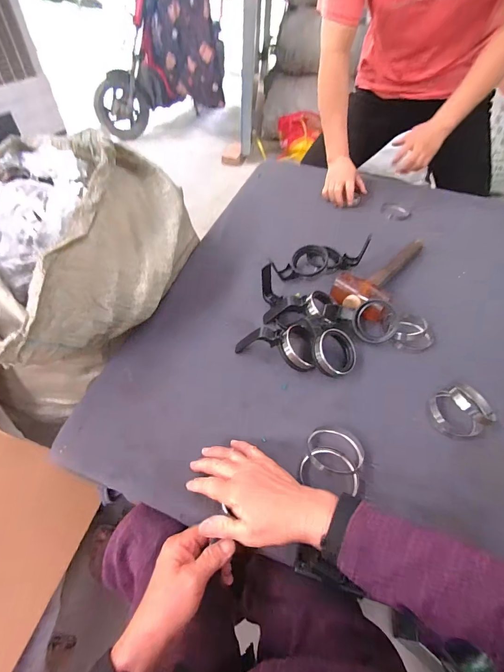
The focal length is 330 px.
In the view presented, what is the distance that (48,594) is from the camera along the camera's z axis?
508 millimetres

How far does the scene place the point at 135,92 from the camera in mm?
2042

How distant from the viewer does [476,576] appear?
0.258 meters

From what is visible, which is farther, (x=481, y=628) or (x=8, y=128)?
(x=8, y=128)

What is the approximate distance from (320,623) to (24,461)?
1.672ft

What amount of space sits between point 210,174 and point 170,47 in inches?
32.25

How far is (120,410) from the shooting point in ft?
1.508

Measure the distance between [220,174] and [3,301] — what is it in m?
1.711

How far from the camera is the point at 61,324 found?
1.381 feet

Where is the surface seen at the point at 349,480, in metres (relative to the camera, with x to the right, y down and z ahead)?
(0.122, 0.181, 0.411)

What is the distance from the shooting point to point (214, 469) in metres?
0.380

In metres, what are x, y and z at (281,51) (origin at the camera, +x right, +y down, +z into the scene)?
(0.183, -1.756, 2.020)

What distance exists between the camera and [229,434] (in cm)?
44.8

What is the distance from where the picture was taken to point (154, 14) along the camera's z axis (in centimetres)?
181.2

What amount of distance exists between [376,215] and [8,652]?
107.3 cm

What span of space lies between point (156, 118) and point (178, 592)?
8.809ft

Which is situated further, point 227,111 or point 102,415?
point 227,111

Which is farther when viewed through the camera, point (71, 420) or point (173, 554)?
point (71, 420)

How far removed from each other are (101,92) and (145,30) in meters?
0.421

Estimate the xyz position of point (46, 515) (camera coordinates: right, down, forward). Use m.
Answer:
(-0.341, 0.298, 0.544)

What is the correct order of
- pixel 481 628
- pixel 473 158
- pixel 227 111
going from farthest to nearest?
pixel 227 111
pixel 473 158
pixel 481 628

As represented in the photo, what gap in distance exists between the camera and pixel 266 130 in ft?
7.465

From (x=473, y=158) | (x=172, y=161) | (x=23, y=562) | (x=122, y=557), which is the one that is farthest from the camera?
(x=172, y=161)
